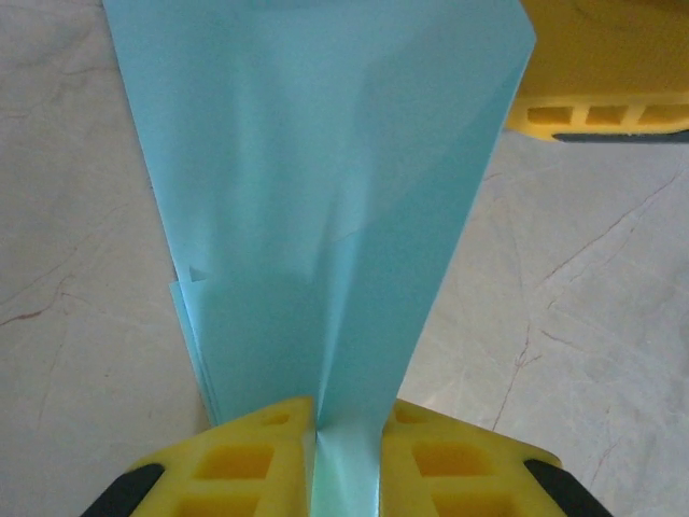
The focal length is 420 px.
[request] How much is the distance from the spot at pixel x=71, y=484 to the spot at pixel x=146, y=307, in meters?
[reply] Roughly 0.035 m in a straight line.
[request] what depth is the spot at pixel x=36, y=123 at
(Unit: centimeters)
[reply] The camera is 9.2 cm from the spot at pixel x=36, y=123.
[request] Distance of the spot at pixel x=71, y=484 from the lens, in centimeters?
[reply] I'd estimate 7.9 cm.
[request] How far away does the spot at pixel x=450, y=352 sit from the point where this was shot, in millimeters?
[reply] It's roughly 117 mm from the lens.
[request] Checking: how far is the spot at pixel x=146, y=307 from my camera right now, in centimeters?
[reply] 9.1 cm or so.
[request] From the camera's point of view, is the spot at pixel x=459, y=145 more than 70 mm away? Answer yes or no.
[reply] Yes
